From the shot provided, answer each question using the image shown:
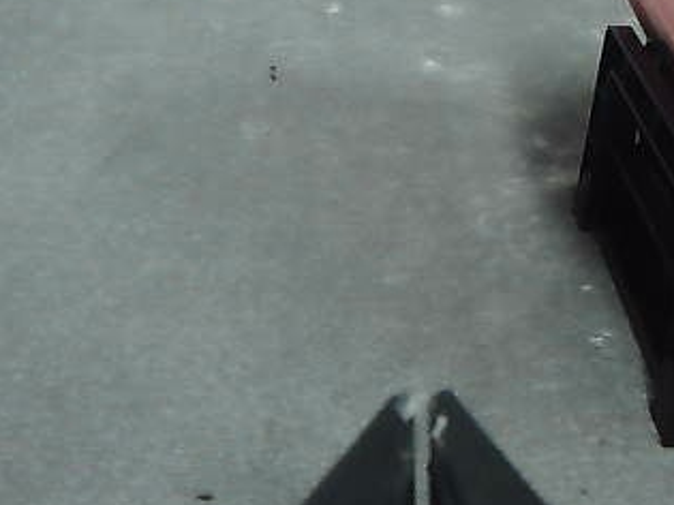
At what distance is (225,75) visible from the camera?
17.99 inches

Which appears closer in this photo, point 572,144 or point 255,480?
point 255,480

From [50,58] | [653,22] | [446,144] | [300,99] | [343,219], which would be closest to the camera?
[653,22]

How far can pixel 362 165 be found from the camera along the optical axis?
39.4 centimetres

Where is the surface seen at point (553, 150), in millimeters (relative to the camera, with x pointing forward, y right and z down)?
(405, 92, -43)

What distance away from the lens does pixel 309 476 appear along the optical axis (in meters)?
0.265

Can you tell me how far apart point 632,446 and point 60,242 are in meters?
0.204

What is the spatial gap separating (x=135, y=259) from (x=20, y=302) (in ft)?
0.129

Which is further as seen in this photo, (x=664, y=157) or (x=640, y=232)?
(x=640, y=232)

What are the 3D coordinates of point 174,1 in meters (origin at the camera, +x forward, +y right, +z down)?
(0.528, -0.088, -0.136)

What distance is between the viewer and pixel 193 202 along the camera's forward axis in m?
0.371

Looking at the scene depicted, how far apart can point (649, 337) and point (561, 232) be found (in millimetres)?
71

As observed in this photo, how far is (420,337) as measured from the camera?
310 mm

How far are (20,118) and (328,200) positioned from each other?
0.143 m

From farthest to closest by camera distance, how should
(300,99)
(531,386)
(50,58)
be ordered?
(50,58) → (300,99) → (531,386)

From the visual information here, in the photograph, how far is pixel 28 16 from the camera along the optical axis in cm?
50.9

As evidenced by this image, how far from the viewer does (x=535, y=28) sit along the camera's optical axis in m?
0.508

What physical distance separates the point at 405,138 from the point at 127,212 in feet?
0.396

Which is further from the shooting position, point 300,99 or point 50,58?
point 50,58

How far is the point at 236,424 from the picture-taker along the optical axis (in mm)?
281

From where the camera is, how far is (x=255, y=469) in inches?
10.54

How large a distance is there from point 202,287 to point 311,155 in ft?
0.305

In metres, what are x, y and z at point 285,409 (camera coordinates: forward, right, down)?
(0.285, -0.014, 0.045)
